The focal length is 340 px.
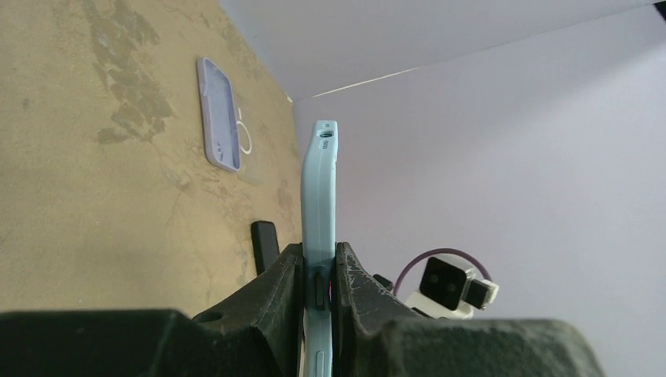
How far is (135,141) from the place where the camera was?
12.12 inches

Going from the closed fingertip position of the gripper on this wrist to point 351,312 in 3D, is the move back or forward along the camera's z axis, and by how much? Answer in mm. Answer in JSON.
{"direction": "back", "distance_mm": 76}

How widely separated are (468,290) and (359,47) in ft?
2.02

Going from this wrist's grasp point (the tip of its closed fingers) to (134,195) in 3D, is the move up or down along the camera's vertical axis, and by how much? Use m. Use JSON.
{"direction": "up", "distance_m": 0.021}

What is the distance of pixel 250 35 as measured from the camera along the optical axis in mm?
665

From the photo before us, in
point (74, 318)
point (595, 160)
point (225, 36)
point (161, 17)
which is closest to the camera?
point (74, 318)

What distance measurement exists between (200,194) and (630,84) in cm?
91.7

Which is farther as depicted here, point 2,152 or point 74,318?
point 2,152

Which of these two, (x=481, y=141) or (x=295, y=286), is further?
(x=481, y=141)

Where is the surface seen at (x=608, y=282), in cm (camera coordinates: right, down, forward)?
(54.3, 18.2, 67.1)

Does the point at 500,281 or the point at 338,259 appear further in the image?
the point at 500,281

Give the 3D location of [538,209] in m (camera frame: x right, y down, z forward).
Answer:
(0.437, 0.038, 0.732)

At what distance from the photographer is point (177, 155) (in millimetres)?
366

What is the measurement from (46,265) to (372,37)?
698 millimetres

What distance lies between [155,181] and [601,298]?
0.81 m

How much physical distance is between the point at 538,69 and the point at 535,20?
109 mm

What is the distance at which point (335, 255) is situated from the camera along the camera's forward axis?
0.12 metres

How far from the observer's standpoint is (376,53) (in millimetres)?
786

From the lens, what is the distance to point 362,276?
0.329 ft

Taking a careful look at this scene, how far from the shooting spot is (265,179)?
0.60 meters

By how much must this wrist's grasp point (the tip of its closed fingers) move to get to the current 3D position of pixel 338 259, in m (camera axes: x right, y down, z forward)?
(0.008, -0.002, -0.031)

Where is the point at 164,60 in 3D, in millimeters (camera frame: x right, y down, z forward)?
(-196, -149, 379)

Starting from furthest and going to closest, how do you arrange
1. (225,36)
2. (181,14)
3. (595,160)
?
(595,160) → (225,36) → (181,14)

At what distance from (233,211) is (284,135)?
35.4 cm

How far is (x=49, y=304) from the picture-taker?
0.678 feet

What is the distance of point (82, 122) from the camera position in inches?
10.09

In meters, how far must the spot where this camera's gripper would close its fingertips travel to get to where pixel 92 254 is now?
0.20
